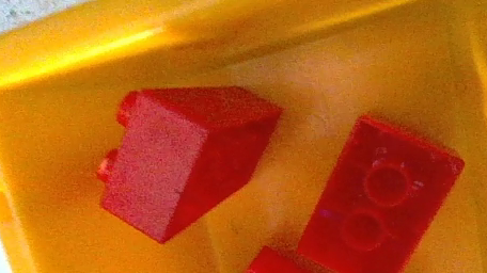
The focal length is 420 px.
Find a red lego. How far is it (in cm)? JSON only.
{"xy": [390, 182], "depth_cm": 11.8}
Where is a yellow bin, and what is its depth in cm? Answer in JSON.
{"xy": [450, 28], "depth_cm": 12.5}
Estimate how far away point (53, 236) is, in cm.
10.0
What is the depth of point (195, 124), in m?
0.092
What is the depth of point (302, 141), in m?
0.148
